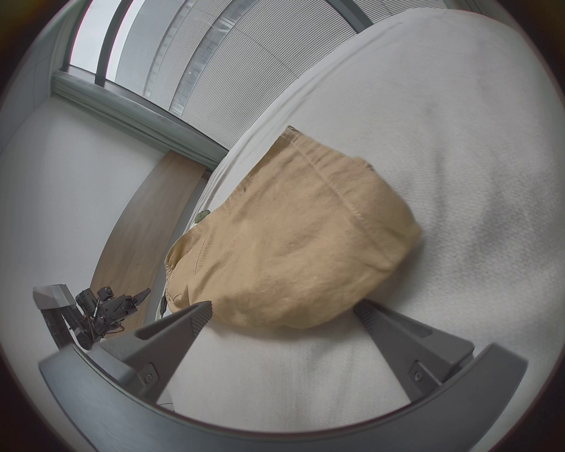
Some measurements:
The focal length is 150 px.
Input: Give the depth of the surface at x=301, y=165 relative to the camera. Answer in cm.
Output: 14.8 centimeters or so.
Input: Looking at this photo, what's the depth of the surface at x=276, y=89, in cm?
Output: The surface at x=276, y=89 sits about 81.3 centimeters away.
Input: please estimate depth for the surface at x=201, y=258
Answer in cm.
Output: Maybe 24.7 centimeters.
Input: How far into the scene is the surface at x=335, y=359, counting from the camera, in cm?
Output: About 6.1 centimeters from the camera.
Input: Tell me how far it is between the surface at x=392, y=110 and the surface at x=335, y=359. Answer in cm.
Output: Straight line: 18.7 centimeters.
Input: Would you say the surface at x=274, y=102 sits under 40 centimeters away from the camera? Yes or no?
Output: No.
